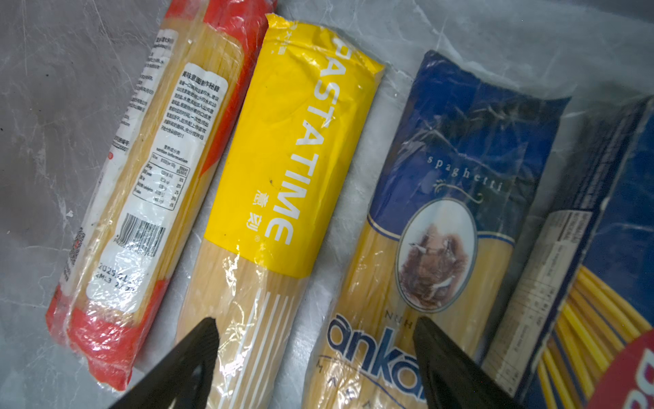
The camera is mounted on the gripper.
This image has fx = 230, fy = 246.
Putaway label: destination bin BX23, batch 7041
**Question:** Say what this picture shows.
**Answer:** It shows a robot gripper's view of several packages of spaghetti-like pasta laid out on a grey surface.

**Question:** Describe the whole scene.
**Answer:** Several packages of long, thin pasta lie side by side on a grey surface. From left to right there is a clear package with red ends, one with a yellow top, one with a dark blue top, and another blue package partly cut off at the right edge. Two dark gripper tips reach in from the bottom of the picture.

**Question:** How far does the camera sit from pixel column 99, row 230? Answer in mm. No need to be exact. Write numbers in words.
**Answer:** one hundred fifty-seven millimetres

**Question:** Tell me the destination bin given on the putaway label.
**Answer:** The destination bin is BX23.

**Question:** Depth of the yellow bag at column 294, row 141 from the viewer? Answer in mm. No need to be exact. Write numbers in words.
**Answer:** one hundred thirty-nine millimetres

